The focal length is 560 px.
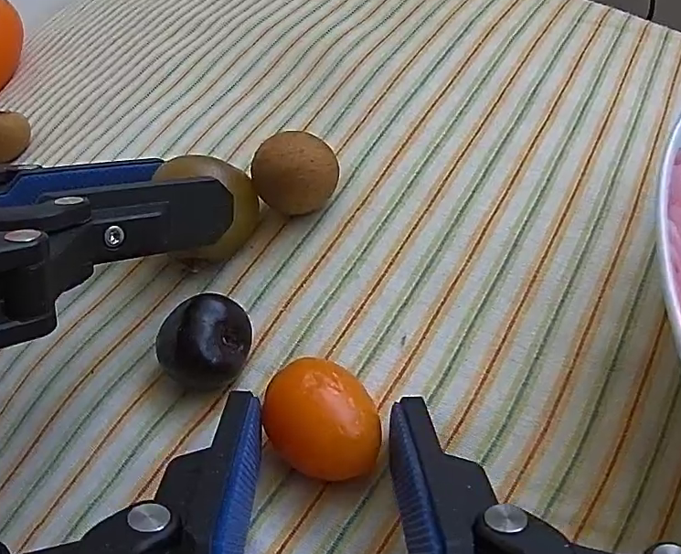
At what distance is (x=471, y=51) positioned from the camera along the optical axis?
200mm

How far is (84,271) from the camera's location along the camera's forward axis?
0.109 meters

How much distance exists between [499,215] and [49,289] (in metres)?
0.119

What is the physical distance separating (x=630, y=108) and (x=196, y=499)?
0.597 feet

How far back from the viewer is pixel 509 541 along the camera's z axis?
0.239ft

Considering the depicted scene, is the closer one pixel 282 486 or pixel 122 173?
pixel 282 486

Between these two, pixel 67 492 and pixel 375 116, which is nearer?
pixel 67 492

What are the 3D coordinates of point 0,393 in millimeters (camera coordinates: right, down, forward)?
(-103, 36, 146)

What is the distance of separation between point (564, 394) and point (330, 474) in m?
0.058

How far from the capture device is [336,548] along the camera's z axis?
0.366ft

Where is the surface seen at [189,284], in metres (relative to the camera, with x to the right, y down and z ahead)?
(-0.044, 0.002, 0.161)

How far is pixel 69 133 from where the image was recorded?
0.724ft

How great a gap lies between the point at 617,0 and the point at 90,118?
1.155ft

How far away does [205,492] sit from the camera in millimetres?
85

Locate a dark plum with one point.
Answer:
(204, 342)

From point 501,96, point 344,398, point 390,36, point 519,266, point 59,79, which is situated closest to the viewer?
point 344,398

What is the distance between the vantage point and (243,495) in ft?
0.315

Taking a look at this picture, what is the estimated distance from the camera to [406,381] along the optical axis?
0.133 metres

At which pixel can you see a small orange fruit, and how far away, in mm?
(321, 431), 111 mm
